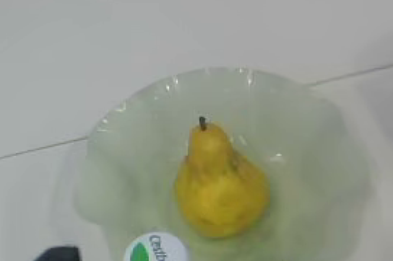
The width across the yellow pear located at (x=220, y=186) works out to 72 mm.
